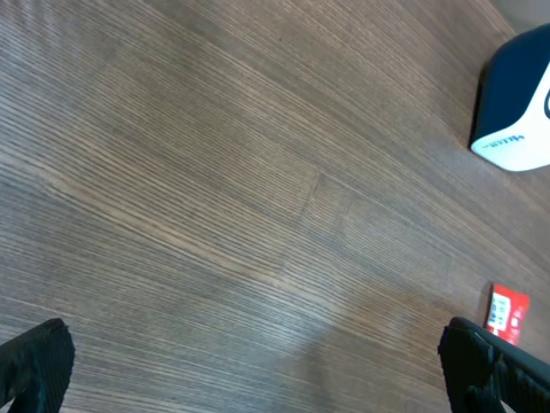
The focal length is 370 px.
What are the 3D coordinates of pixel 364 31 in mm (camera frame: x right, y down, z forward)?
(77, -150, 322)

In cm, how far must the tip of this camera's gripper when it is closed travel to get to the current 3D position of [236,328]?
16.2

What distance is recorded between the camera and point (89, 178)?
20.9 centimetres

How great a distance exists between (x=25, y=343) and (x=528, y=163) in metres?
0.45

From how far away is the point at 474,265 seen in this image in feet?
1.24

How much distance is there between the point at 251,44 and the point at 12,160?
171 millimetres

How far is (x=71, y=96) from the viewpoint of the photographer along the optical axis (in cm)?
20.7

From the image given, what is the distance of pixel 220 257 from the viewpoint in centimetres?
24.6

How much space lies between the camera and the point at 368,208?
1.024ft

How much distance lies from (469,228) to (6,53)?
1.307 ft

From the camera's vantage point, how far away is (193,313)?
9.24 inches

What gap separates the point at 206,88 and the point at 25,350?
205 millimetres

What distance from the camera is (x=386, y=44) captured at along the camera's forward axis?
1.095 feet

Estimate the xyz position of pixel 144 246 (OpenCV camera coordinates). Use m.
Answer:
(-0.079, 0.024, 0.222)

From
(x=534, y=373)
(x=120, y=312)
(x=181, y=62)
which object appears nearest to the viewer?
(x=534, y=373)

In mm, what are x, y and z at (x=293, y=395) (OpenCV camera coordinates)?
(13, 136, 268)

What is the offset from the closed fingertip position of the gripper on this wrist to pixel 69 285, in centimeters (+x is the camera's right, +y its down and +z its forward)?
(-10.9, 1.0, 10.6)

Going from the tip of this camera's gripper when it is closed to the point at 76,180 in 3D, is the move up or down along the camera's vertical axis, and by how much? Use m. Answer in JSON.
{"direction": "up", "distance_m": 0.049}

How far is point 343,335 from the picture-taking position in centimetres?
29.2

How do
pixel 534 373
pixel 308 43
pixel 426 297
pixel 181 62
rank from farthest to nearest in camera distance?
pixel 426 297 → pixel 308 43 → pixel 181 62 → pixel 534 373

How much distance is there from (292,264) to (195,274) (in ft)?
0.24

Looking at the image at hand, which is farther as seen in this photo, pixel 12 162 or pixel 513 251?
pixel 513 251

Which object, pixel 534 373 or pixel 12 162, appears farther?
pixel 12 162

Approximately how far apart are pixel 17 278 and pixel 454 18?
43.7 centimetres

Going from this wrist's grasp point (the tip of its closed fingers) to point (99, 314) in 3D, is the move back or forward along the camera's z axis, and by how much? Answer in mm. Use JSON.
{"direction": "forward", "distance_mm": 113}

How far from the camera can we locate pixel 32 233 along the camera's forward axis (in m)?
0.19

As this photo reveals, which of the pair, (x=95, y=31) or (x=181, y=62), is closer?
(x=95, y=31)
